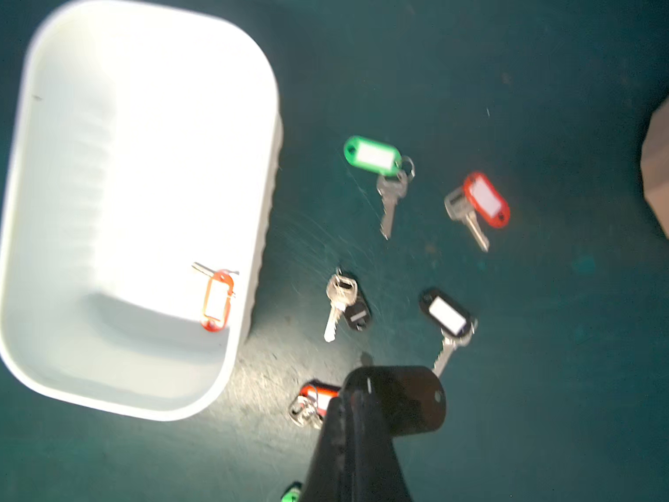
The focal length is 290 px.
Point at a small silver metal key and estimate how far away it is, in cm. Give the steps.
Location: (458, 207)
Edges: (450, 192), (483, 251)
Apparent size = √((483 - 450)² + (251 - 192)²) = 68 px
True size ≈ 5.5 cm
Distance from the camera = focal length × true size / apparent size = 290 × 5.5 / 68 = 23.5 cm
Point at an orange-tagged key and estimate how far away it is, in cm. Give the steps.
Location: (487, 201)
Edges: (467, 176), (505, 225)
Apparent size = √((505 - 467)² + (225 - 176)²) = 62 px
True size ≈ 5.1 cm
Distance from the camera = focal length × true size / apparent size = 290 × 5.1 / 62 = 23.9 cm
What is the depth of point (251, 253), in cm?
19.6
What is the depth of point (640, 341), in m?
0.253
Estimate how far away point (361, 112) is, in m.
0.253
